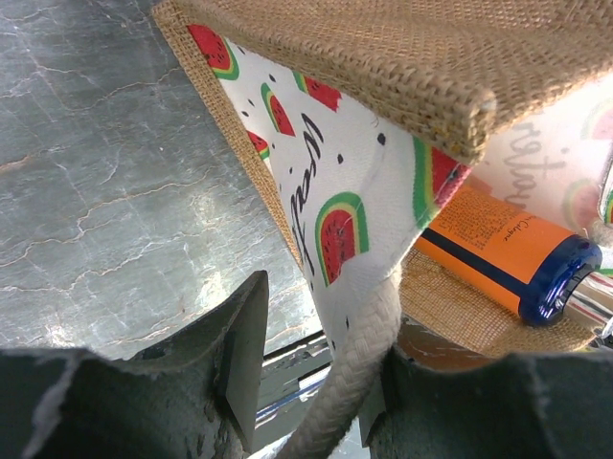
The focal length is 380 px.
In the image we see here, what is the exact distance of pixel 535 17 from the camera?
102mm

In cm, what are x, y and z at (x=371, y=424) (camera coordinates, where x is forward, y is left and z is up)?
(9.0, -1.4, -4.7)

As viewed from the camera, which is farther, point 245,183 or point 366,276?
point 245,183

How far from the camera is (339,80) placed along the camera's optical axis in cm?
8.3

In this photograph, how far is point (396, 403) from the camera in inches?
2.46

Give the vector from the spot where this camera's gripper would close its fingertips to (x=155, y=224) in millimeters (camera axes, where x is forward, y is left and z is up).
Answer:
(49, 81, 22)

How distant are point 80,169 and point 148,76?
52mm

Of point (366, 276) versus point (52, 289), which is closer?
point (366, 276)

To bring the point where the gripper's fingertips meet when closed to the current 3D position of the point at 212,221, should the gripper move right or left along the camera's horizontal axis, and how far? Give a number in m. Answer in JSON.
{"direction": "left", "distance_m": 0.056}

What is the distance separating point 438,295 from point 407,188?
0.617 ft

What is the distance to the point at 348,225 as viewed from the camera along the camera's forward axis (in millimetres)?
96

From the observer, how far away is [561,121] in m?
0.191

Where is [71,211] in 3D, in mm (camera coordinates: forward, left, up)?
(173, 113, 8)

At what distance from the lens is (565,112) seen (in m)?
0.186

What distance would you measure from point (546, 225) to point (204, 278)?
0.663 ft

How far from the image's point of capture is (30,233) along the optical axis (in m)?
0.167

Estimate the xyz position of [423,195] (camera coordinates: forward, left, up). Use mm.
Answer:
(75, -22, 7)

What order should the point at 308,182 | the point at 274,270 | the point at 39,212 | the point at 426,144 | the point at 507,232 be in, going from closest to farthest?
the point at 426,144
the point at 308,182
the point at 39,212
the point at 507,232
the point at 274,270

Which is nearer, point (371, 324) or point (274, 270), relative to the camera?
point (371, 324)

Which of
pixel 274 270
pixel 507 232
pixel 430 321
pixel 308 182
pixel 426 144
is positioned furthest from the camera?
pixel 274 270

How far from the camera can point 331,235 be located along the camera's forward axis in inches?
4.10

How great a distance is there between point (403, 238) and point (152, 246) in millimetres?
164

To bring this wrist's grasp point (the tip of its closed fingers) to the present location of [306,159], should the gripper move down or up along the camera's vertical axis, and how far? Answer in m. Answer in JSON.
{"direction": "up", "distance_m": 0.041}

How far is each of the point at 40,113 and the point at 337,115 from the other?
13.1 cm

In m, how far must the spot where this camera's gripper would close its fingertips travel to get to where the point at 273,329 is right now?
0.157

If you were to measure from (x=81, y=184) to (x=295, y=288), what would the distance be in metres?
0.161

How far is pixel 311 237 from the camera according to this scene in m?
0.118
